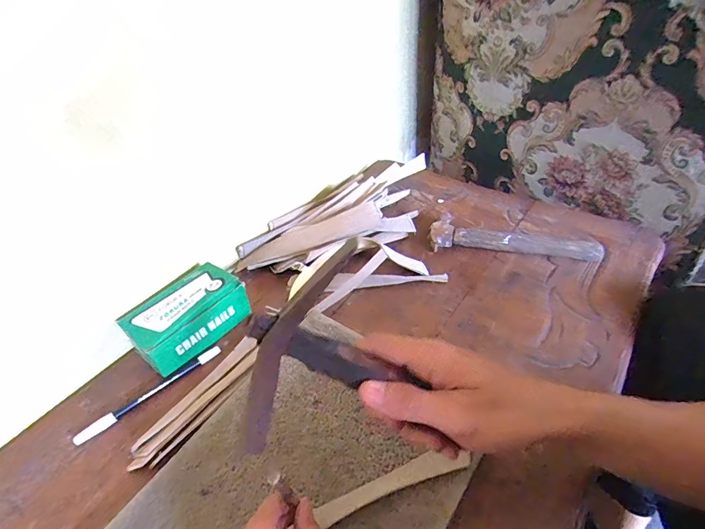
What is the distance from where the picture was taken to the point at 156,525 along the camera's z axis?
30.9cm

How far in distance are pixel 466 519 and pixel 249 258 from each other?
0.386 meters

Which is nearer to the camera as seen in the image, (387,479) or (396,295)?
(387,479)

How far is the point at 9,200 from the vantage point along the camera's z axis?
0.752 m

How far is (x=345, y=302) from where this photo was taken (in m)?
0.488

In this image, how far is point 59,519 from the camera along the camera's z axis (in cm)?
33.2

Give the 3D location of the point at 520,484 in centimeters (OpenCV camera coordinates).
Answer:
(13.2, 17.4, 31.6)

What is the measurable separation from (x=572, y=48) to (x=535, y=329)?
0.361m

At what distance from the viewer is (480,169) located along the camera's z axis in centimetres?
71.6

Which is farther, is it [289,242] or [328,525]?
[289,242]

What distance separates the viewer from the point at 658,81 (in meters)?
0.471

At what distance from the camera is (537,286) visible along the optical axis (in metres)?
0.482

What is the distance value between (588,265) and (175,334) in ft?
1.613

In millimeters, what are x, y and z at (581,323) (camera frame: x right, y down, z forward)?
(253, 65, 442)

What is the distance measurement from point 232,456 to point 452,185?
0.512 meters

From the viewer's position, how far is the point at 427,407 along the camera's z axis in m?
0.235

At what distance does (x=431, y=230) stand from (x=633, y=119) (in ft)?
0.940

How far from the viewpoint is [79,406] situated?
0.407 meters

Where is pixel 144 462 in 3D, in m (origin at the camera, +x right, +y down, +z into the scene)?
(-0.181, 0.173, 0.349)

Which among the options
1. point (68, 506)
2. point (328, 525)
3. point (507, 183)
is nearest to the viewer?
point (328, 525)

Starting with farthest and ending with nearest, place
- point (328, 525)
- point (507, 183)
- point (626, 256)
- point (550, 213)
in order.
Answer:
point (507, 183), point (550, 213), point (626, 256), point (328, 525)

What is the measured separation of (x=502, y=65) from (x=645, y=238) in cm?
31.3

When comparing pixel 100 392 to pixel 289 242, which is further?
pixel 289 242
